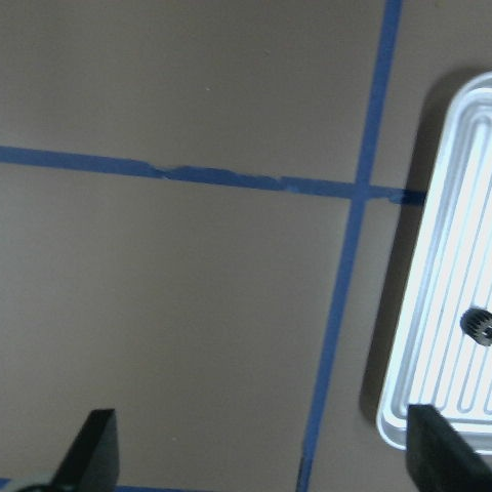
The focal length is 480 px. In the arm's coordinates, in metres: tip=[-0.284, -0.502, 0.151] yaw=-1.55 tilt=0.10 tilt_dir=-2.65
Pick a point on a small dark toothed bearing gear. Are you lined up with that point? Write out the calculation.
Small dark toothed bearing gear: pixel (480, 323)
Spot straight below the gripper: (230, 285)
Gap right in the image ≈ 0.166 m
Gap up in the image ≈ -0.029 m
Image right, in the arm's axes = (cos(yaw), sin(yaw)) = (cos(-1.55), sin(-1.55)) = (0.021, -1.000)
Image up, in the arm's axes = (-sin(yaw), cos(yaw)) = (1.000, 0.021)
Move = gap right · image right + gap up · image up = 0.166 · (0.021, -1.000) + (-0.029) · (1.000, 0.021) = (-0.026, -0.167) m
Target = tip + move = (-0.284, -0.502) + (-0.026, -0.167) = (-0.310, -0.669) m
Distance to move = √((-0.026)² + (-0.167)²) = 0.169 m
Lined up (within 0.02 m)? 0.169 ≥ 0.02, so no
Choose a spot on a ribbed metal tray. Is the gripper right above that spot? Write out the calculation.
Ribbed metal tray: pixel (482, 250)
Spot straight below the gripper: (230, 285)
Gap right in the image ≈ 0.167 m
Gap up in the image ≈ 0.020 m
Image right, in the arm's axes = (cos(yaw), sin(yaw)) = (cos(-1.55), sin(-1.55)) = (0.021, -1.000)
Image up, in the arm's axes = (-sin(yaw), cos(yaw)) = (1.000, 0.021)
Move = gap right · image right + gap up · image up = 0.167 · (0.021, -1.000) + 0.020 · (1.000, 0.021) = (0.024, -0.167) m
Target = tip + move = (-0.284, -0.502) + (0.024, -0.167) = (-0.260, -0.669) m
Distance to move = √(0.024² + (-0.167)²) = 0.169 m
Lined up (within 0.02 m)? 0.169 ≥ 0.02, so no
